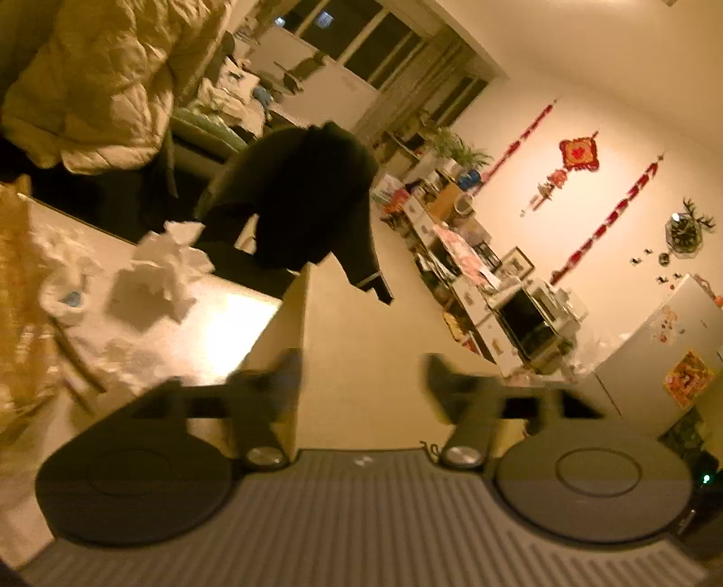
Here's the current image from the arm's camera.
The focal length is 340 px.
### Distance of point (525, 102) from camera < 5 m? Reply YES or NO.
YES

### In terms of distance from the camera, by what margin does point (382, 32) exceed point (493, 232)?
Around 0.83 m

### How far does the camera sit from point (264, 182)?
Around 0.76 m

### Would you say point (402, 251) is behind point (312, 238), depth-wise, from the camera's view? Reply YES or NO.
YES

